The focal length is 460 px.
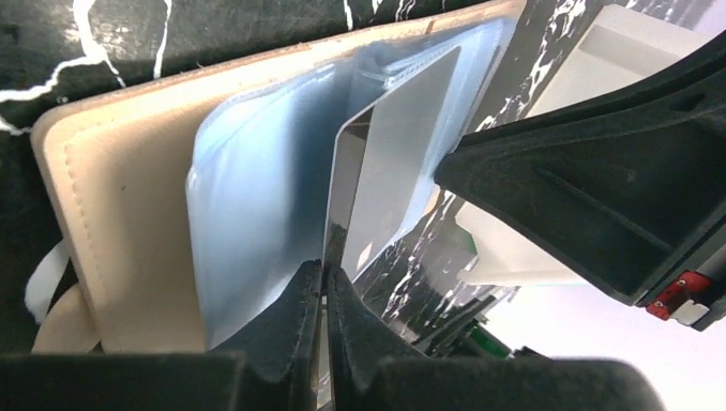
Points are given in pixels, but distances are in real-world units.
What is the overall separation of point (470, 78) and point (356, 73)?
2.04 inches

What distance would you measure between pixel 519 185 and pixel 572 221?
0.070 feet

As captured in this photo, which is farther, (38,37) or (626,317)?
(626,317)

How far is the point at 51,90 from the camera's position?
0.227ft

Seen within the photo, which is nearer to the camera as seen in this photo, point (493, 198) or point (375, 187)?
point (375, 187)

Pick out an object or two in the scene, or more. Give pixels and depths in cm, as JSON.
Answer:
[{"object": "credit card", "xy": [397, 156], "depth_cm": 14.5}]

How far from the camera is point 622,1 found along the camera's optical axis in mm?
292

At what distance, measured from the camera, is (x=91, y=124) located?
7.3 centimetres

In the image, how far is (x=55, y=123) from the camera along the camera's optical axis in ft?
0.225

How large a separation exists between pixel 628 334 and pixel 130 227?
83.6 cm

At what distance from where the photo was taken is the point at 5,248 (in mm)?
77

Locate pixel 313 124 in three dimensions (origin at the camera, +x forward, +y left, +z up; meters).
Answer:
(0.115, 0.013, 0.020)

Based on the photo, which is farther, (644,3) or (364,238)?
(644,3)

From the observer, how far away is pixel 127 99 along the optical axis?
7.6 cm

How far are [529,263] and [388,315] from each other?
9.5 centimetres

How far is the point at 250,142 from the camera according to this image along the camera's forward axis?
0.098 m

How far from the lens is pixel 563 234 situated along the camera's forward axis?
170 millimetres

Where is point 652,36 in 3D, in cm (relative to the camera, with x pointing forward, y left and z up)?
(25.0, -14.9, 8.7)
